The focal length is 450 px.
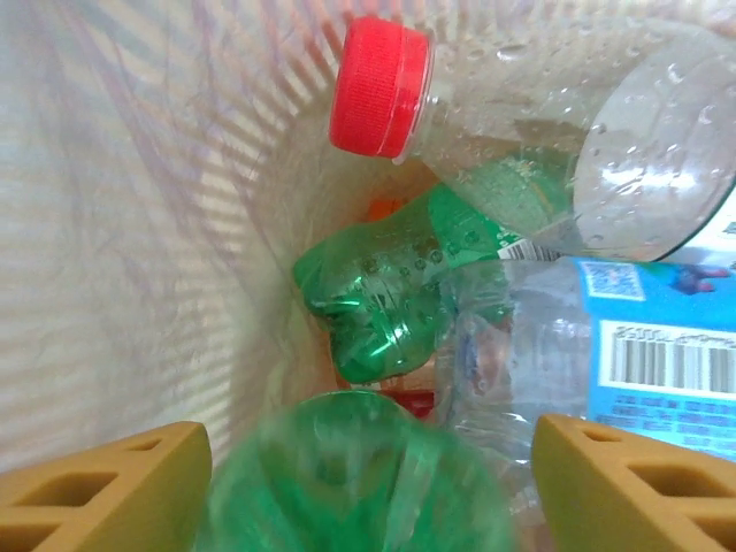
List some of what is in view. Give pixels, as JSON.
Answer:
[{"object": "blurred green bottle", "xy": [345, 506]}]

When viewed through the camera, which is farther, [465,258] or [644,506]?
[465,258]

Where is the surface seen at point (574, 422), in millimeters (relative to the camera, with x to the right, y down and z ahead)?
(40, 28, 84)

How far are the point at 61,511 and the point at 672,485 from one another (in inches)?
3.59

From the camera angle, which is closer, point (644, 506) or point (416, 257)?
point (644, 506)

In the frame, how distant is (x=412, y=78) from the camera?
101 mm

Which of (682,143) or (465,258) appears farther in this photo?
(465,258)

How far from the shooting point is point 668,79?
0.10 metres

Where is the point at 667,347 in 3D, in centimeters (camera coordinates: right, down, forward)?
(7.5, 1.8, 10.9)

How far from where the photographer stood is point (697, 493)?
6.8 cm

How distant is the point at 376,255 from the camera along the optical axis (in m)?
0.16

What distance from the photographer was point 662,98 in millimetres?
102

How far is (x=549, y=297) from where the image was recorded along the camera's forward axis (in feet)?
0.40

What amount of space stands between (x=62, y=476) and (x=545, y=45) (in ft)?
0.43

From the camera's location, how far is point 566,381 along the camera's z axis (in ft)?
0.38

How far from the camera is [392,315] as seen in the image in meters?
0.15

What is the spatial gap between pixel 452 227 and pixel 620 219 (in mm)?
53
